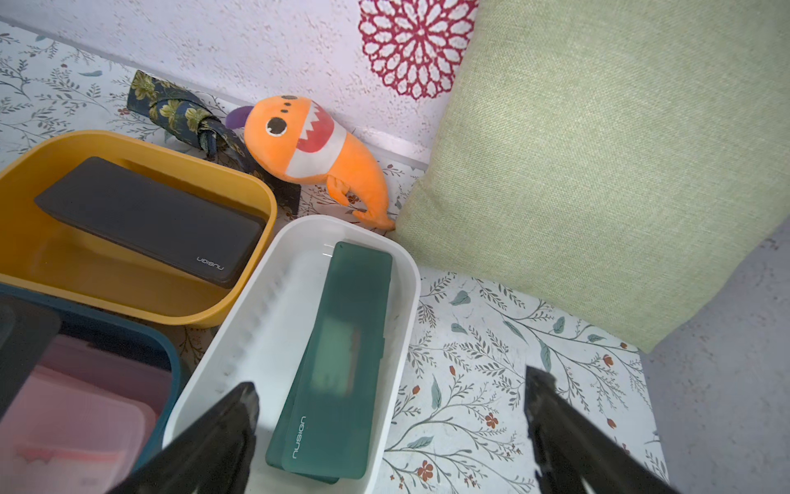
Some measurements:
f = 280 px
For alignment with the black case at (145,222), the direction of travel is left.
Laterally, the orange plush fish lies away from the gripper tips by 4.2 inches to the left.
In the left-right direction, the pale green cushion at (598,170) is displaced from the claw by 7.6 inches to the right.
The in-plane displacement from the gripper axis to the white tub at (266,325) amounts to 5.6 inches to the left and 5.0 inches down.
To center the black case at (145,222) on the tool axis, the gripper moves 9.9 inches to the left and 0.8 inches down.
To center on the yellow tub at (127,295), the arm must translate left.
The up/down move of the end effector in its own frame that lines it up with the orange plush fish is 1.5 inches up.
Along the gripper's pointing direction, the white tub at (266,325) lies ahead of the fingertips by 6.8 inches.
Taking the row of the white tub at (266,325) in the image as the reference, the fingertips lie below it.
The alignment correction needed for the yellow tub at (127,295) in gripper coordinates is 11.0 inches to the left and 3.5 inches down.
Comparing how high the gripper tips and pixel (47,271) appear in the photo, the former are lower.
